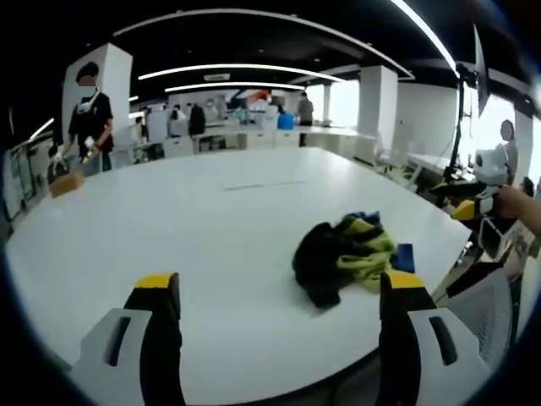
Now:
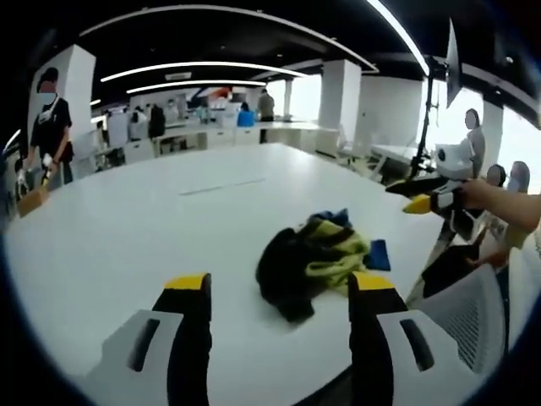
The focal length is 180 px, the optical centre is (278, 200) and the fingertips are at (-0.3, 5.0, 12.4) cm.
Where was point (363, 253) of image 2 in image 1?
[390, 252]
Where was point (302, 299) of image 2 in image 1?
[331, 288]
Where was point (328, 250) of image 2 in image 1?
[359, 246]
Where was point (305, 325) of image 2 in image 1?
[331, 311]
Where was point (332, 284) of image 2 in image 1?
[359, 277]
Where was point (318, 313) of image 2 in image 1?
[343, 302]
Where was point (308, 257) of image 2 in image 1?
[340, 250]
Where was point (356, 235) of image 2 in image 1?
[385, 234]
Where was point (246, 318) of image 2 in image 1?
[278, 302]
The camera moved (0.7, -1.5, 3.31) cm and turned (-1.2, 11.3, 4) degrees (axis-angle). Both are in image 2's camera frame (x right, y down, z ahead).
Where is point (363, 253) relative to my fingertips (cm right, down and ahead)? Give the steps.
In image 1: (390, 252)
Lens distortion: too large to triangulate
Depth by eye ≈ 26.8 cm
Right of the camera ≈ 14.2 cm
Down from the camera ≈ 8.9 cm
Offset = (right, down, depth) - fingertips = (14.2, 8.9, 26.8) - (-0.3, 5.0, 12.4) = (14.5, 3.9, 14.4) cm
Between the fingers? no
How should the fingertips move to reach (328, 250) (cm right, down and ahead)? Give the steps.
In image 1: (359, 246)
Lens distortion: too large to triangulate
Depth by eye ≈ 26.4 cm
Right of the camera ≈ 7.8 cm
Down from the camera ≈ 7.8 cm
Offset = (right, down, depth) - fingertips = (7.8, 7.8, 26.4) - (-0.3, 5.0, 12.4) = (8.1, 2.8, 14.0) cm
Between the fingers? no
